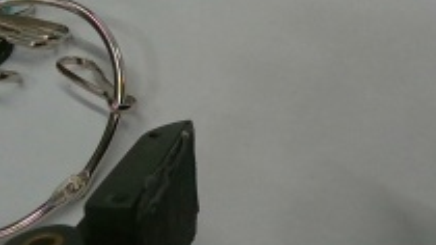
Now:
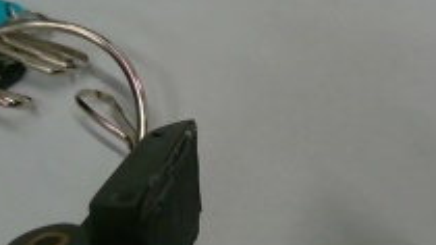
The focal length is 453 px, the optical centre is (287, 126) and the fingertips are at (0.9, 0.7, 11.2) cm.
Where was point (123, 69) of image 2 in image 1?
[99, 32]
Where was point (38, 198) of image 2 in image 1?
[29, 163]
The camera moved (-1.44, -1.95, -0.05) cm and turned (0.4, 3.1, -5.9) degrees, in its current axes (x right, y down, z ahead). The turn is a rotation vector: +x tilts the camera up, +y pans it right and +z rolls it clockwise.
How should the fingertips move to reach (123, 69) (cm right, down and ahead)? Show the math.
Match in image 1: (99, 32)
Lens distortion: small
Without the rotation = (99, 32) rotated by (-0.4, -3.1, 5.9) degrees = (81, 13)
Parallax in y = 13 − 69 = -56 px
Pixels from centre = 13 − 126 = -113 px
Depth = (focal length × move down − pixels from centre × move ahead) ÷ parallax = (453 × (-1.95) − (-113) × (-0.05)) ÷ (-56) = (-883.35 − 5.65) ÷ (-56) = -889 ÷ (-56) = 15.9 cm
Right of the camera = (x − centre x) × depth ÷ focal length = (123 − 287) × 15.9 ÷ 453 = -5.8 cm
Down from the camera = (y − centre y) × depth ÷ focal length = (69 − 126) × 15.9 ÷ 453 = -2.0 cm
From the fingertips = (right, down, depth) − fingertips = (-5.8, -2.0, 15.9) − (0.9, 0.7, 11.2) = (-6.7, -2.7, 4.7) cm
Between the fingers? no
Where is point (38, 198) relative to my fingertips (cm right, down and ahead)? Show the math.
Match in image 1: (29, 163)
Lens distortion: small
Without the rotation = (29, 163) rotated by (-0.4, -3.1, 5.9) degrees = (-7, 139)
Parallax in y = 139 − 198 = -59 px
Pixels from centre = 139 − 126 = 13 px
Depth = (focal length × move down − pixels from centre × move ahead) ÷ parallax = (453 × (-1.95) − 13 × (-0.05)) ÷ (-59) = (-883.35 − (-0.65)) ÷ (-59) = -882.7 ÷ (-59) = 15.0 cm
Right of the camera = (x − centre x) × depth ÷ focal length = (38 − 287) × 15.0 ÷ 453 = -8.2 cm
Down from the camera = (y − centre y) × depth ÷ focal length = (198 − 126) × 15.0 ÷ 453 = 2.4 cm
From the fingertips = (right, down, depth) − fingertips = (-8.2, 2.4, 15.0) − (0.9, 0.7, 11.2) = (-9.1, 1.7, 3.8) cm
Between the fingers? no
